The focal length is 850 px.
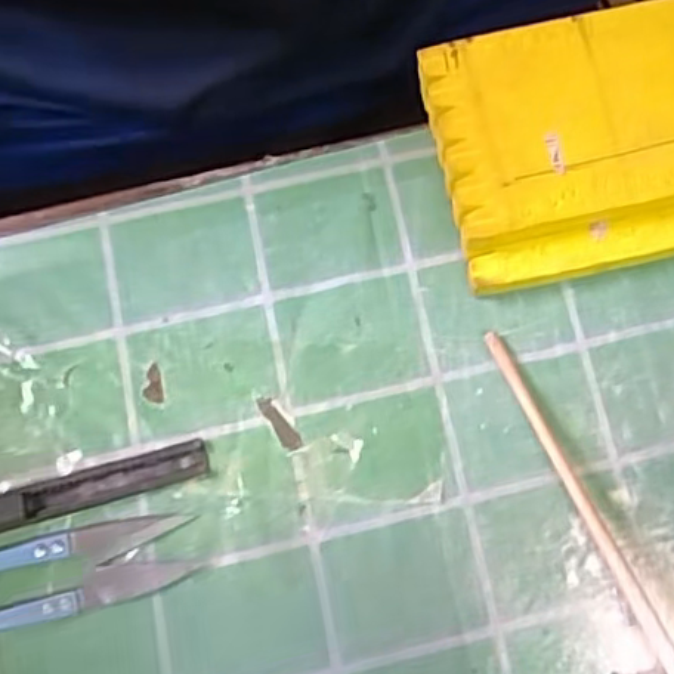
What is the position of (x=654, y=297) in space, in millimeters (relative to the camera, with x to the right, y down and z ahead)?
(104, -13, 268)

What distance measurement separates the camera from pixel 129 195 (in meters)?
0.30

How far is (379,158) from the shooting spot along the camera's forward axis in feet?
0.95

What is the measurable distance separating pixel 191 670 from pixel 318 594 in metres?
0.04

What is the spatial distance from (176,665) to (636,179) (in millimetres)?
199

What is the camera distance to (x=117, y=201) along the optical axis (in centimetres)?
29.6

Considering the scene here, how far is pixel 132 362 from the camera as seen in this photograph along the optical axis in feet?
0.93

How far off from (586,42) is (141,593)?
0.716 feet

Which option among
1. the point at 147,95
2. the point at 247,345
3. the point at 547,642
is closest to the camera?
the point at 547,642

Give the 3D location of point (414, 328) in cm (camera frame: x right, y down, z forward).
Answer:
(2.6, -0.3, 27.5)

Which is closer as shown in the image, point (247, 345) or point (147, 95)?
point (247, 345)

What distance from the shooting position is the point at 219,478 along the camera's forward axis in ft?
0.89

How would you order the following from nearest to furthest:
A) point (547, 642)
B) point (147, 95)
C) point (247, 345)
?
point (547, 642) < point (247, 345) < point (147, 95)

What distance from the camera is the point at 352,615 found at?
0.26m

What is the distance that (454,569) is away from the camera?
25.7cm

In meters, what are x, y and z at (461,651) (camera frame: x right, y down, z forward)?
(0.037, 0.092, 0.252)

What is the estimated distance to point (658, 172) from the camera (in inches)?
9.93

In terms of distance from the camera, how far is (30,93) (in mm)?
375

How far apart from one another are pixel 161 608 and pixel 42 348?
0.09 meters

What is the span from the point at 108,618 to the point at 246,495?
52 millimetres

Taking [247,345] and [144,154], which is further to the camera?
[144,154]
